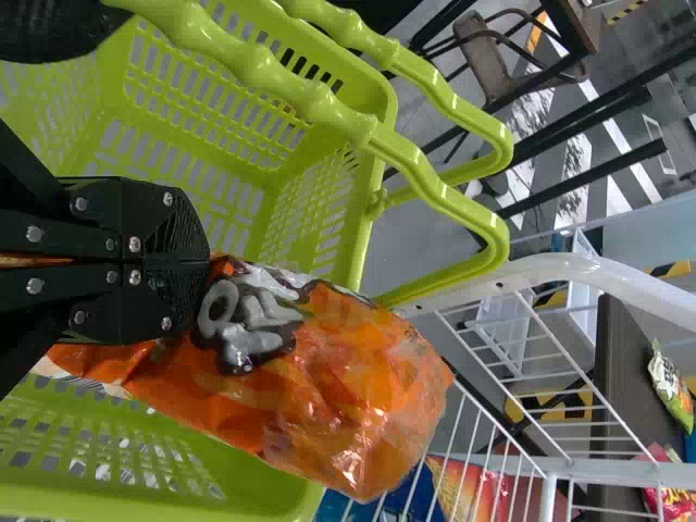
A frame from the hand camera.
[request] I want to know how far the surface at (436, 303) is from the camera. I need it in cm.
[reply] 34.3 centimetres
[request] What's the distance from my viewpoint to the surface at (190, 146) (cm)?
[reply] 43.0 centimetres
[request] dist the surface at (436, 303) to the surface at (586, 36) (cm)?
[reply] 119.5 centimetres
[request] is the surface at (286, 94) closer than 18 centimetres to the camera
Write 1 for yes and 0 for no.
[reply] 1
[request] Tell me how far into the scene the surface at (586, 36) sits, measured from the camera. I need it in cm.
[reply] 116.6 centimetres
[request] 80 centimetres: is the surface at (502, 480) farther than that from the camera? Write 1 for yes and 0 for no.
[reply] 0
